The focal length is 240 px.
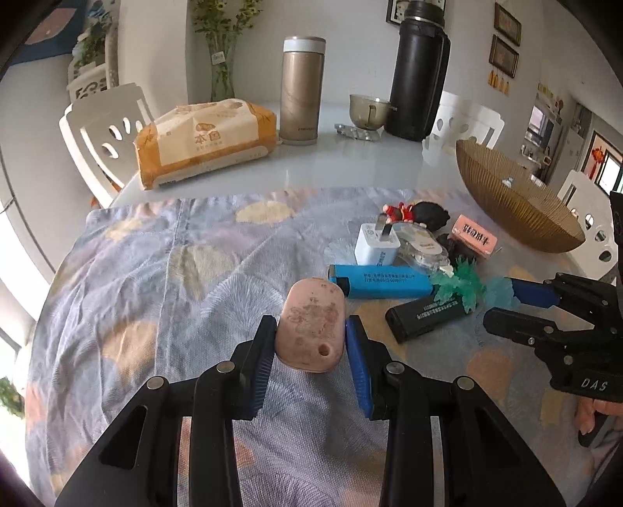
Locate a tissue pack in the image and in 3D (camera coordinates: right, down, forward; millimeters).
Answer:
(203,144), at (-134, -146, 257)

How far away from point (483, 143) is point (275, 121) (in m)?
0.69

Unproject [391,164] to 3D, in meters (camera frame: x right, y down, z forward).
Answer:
(0.136, -0.159, 0.359)

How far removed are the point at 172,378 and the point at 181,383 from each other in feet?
0.18

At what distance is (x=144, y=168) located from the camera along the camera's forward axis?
8.91 inches

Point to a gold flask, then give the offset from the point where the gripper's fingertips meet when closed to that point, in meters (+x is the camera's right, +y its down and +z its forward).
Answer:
(302, 90), offset (-0.010, -0.307, 0.184)

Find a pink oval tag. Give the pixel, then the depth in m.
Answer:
(312, 324), 0.116 m

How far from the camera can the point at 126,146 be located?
0.40m

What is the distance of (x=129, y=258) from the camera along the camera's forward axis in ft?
0.55

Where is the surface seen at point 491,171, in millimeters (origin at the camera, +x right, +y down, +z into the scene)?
(344, -167, 332)

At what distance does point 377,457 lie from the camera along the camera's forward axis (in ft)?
0.30

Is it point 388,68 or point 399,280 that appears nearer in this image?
point 399,280

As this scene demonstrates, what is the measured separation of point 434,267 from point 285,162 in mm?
251

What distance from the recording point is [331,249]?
0.20 m

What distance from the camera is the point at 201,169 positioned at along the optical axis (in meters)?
0.27

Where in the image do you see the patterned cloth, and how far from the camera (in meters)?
[156,281], 0.156 meters

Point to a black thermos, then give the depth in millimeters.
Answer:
[421, 74], 375 millimeters

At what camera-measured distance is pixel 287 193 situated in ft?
0.82

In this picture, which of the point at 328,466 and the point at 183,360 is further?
the point at 183,360

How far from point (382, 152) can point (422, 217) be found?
9.68 inches

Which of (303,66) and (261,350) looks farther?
(303,66)

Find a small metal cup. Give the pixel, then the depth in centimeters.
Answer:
[368, 111], 45.9 centimeters

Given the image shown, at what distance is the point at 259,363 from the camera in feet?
0.28
